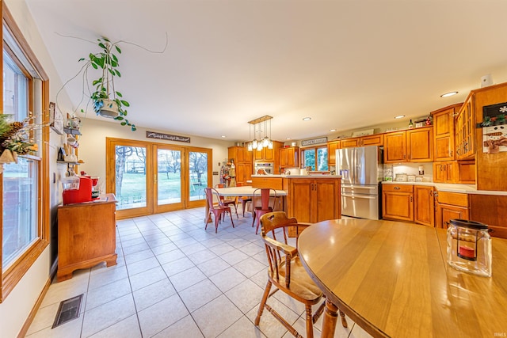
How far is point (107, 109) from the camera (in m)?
1.883
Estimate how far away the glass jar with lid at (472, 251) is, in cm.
82.6
